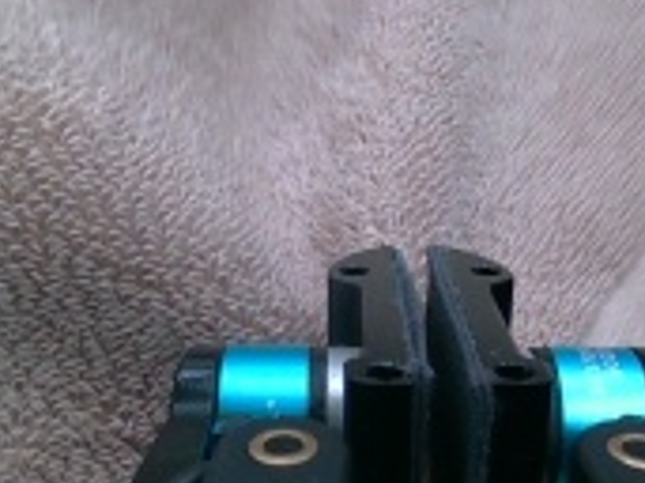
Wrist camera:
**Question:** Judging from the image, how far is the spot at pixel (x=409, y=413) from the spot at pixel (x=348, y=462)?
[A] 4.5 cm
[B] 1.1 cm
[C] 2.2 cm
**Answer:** B

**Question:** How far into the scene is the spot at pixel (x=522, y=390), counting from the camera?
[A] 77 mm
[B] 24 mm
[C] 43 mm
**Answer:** A

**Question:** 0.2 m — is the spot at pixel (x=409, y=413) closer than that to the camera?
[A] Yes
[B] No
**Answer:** A

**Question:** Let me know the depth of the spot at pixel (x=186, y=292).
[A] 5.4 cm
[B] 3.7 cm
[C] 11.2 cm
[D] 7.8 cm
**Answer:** C

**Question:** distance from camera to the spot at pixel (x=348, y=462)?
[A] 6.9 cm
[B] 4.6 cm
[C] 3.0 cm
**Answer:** A

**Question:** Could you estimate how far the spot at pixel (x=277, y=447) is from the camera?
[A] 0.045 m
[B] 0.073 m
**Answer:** B

